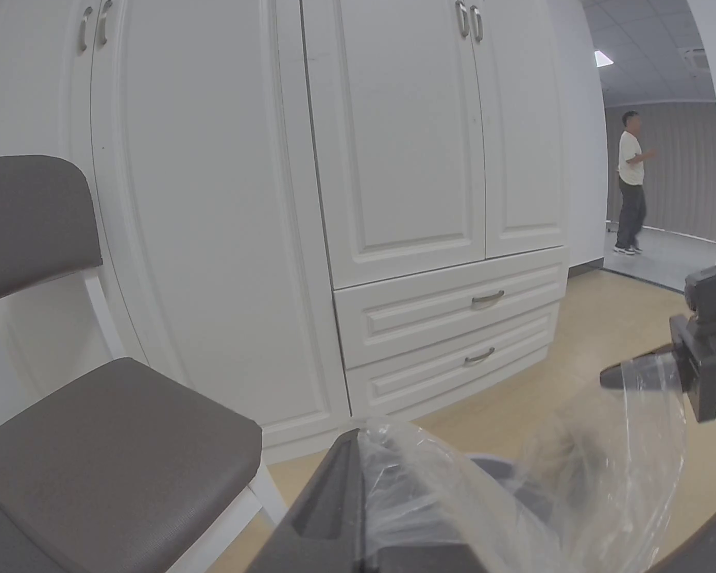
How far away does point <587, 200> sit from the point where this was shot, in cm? 155cm
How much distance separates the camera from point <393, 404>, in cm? 67cm
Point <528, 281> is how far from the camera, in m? 0.70m
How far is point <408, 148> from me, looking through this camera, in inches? 20in
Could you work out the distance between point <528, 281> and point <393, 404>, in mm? 525mm
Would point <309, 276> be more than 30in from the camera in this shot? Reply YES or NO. NO
